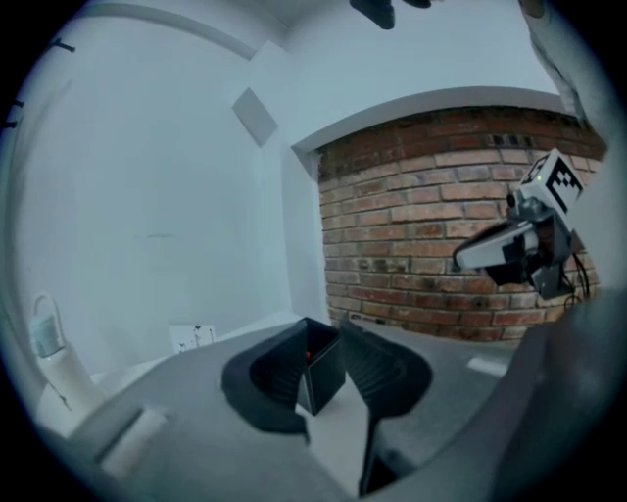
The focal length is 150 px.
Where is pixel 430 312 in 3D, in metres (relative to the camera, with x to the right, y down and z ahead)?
(0.380, 0.206, 0.406)

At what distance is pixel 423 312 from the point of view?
0.420m

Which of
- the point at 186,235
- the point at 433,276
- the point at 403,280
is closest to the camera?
the point at 186,235

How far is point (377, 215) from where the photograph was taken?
19.35 inches

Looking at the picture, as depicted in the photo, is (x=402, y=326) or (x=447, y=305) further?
(x=402, y=326)

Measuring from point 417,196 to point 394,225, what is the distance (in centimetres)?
12.1

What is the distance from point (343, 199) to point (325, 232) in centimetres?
15.6

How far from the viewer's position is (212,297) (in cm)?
40.8

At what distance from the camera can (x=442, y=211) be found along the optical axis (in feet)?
1.207

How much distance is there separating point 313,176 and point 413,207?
1.385 ft

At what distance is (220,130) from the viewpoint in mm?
408

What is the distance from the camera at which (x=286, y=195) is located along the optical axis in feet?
1.647

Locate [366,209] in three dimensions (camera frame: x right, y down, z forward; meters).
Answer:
(0.180, -0.151, 0.513)

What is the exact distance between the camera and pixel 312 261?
23.60 inches

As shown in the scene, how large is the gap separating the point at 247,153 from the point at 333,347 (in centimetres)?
69.0

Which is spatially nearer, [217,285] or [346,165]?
[217,285]

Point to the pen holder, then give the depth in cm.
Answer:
[321,371], 16.0 cm

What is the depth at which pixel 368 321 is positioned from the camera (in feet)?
1.770
